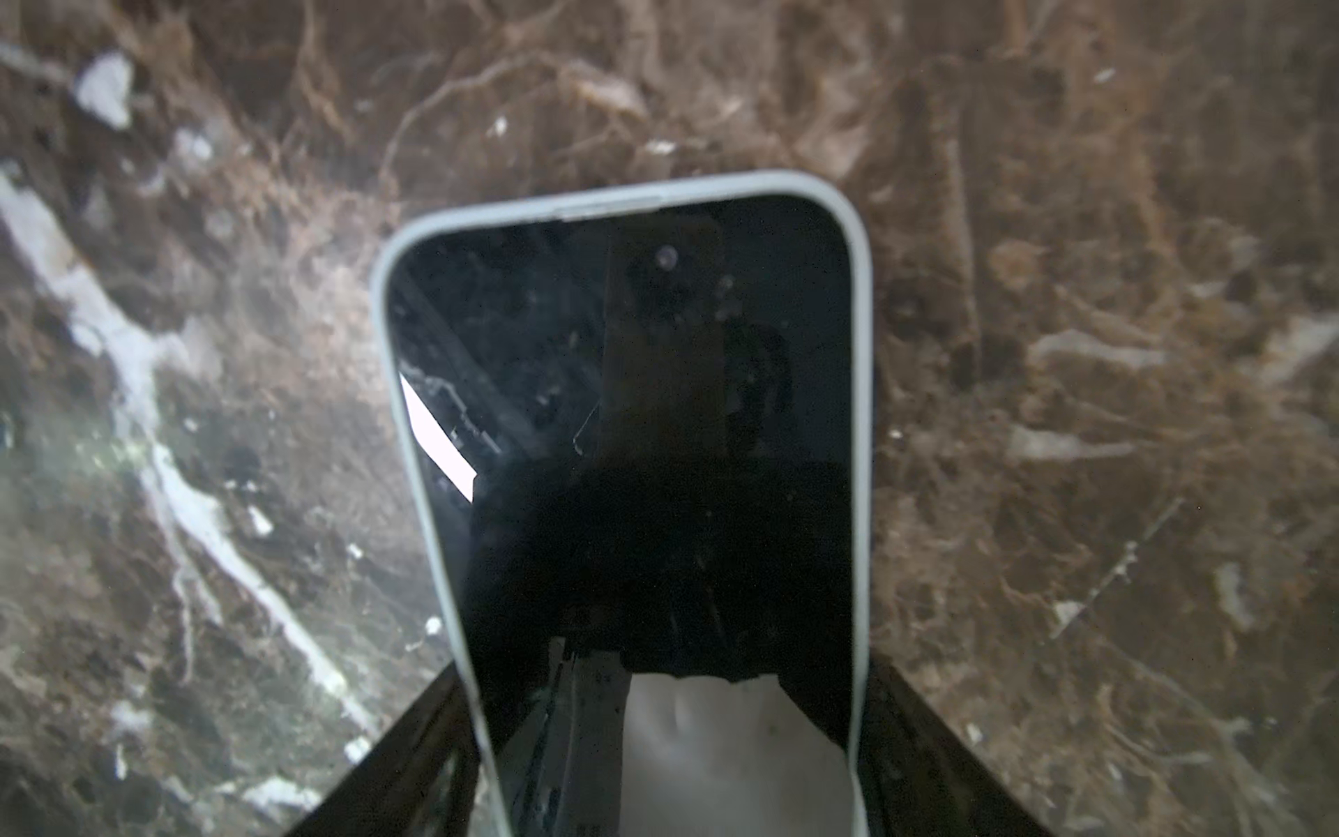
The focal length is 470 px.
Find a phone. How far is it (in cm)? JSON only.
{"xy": [625, 341], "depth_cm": 8.0}
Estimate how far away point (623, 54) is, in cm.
7.3
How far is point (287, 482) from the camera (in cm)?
9.0
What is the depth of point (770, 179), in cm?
7.7
